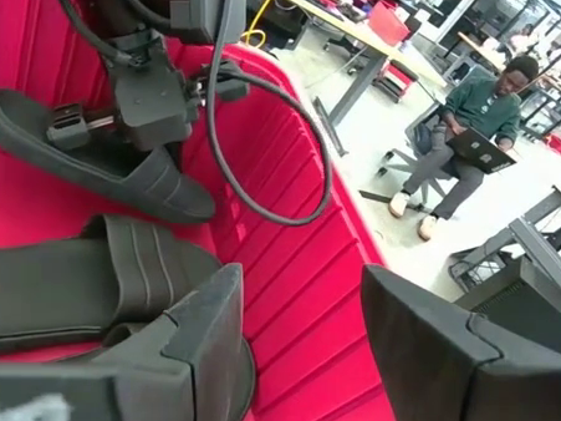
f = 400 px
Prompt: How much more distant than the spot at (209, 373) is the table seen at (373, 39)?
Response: 2.36 meters

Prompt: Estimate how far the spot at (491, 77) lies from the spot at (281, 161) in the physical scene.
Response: 2.95 meters

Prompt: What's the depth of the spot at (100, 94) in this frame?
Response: 0.39 meters

